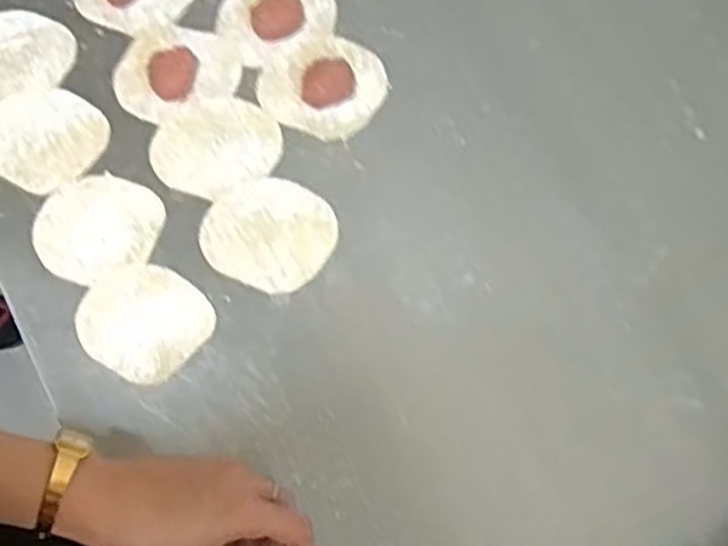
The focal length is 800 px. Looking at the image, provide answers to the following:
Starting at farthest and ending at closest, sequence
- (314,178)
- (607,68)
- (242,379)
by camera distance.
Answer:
(607,68), (314,178), (242,379)

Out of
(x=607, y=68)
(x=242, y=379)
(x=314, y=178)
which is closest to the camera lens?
(x=242, y=379)

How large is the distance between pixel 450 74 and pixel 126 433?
1.108 ft

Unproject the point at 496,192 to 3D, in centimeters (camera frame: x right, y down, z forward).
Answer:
(8.5, -5.4, 58.7)

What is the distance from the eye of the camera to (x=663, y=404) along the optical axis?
55.1 centimetres

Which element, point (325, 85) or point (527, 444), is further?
point (325, 85)

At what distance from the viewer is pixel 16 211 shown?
0.526 meters

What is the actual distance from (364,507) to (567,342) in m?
0.171

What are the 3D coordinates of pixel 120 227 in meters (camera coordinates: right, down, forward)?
(-0.166, -0.032, 0.529)

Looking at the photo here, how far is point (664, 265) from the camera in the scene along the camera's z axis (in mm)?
586

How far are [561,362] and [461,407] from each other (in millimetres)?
72

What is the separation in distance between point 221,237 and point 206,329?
0.066m

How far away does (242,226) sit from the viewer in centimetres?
54.8

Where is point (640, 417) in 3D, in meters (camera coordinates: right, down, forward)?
(0.166, 0.093, 0.547)

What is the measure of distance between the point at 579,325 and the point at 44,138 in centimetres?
38.5

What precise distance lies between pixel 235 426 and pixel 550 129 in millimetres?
303

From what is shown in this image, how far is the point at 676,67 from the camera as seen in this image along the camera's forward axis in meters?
0.647

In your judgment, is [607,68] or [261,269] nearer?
[261,269]

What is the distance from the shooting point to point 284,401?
513 millimetres

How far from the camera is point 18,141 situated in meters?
0.539

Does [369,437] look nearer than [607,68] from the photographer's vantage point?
Yes

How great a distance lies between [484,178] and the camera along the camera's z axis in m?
0.587

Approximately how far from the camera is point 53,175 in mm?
537
